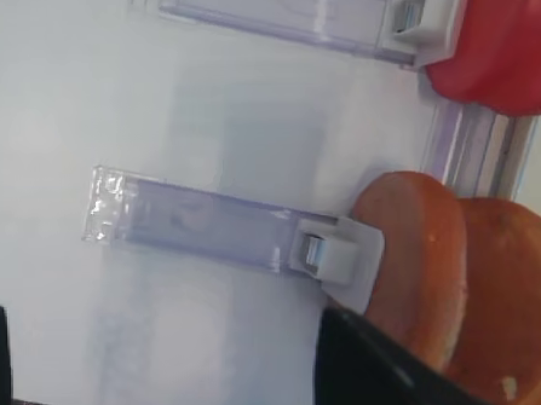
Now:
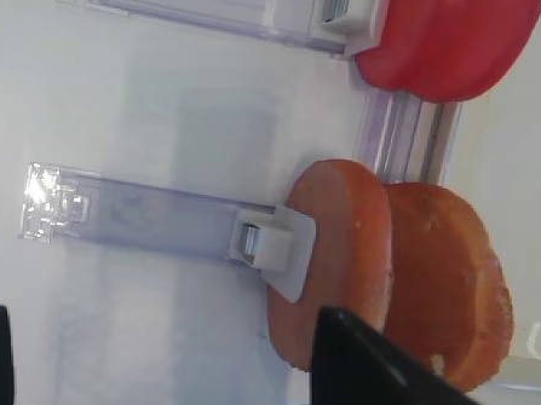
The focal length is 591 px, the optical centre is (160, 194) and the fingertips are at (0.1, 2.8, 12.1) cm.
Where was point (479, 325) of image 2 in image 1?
out of view
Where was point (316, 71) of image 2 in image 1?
[382, 82]
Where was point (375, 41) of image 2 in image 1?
[450, 52]
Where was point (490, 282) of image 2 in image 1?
out of view
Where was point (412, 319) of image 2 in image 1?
[483, 339]
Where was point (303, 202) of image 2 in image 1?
[369, 214]
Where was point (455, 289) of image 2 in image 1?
[531, 309]
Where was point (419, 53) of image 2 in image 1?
[497, 65]
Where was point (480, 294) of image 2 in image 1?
out of view
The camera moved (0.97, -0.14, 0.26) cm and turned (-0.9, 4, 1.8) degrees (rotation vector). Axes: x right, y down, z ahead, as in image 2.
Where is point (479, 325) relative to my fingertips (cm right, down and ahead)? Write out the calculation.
Same point in image 1: out of view, so can't triangulate
Depth by eye ≈ 22.4 cm
Right of the camera = (x - centre x) × depth / focal length = (479 - 160) × 22.4 / 591 = 12.1 cm
Down from the camera = (y - centre y) × depth / focal length = (325 - 194) × 22.4 / 591 = 5.0 cm
Offset = (right, down, depth) - fingertips = (12.1, 5.0, 22.4) - (0.1, 2.8, 12.1) = (12.0, 2.2, 10.3) cm
Would closing now pinch that exact spot? no
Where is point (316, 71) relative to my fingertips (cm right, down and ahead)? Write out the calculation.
Same point in image 1: (382, 82)
Lens distortion: small, but the point shifts too little to triangulate reliably
Depth by eye ≈ 30.4 cm
Right of the camera = (x - centre x) × depth / focal length = (316 - 160) × 30.4 / 591 = 8.0 cm
Down from the camera = (y - centre y) × depth / focal length = (71 - 194) × 30.4 / 591 = -6.3 cm
Offset = (right, down, depth) - fingertips = (8.0, -6.3, 30.4) - (0.1, 2.8, 12.1) = (7.9, -9.1, 18.3) cm
Would closing now pinch that exact spot? no
